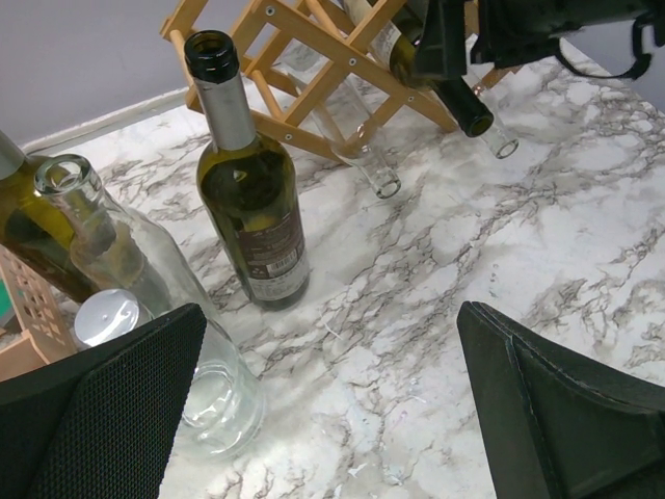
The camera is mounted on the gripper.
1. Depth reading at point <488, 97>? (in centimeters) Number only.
64.1
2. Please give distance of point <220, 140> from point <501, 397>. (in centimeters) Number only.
24.3
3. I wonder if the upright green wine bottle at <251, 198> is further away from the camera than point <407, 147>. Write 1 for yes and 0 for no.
0
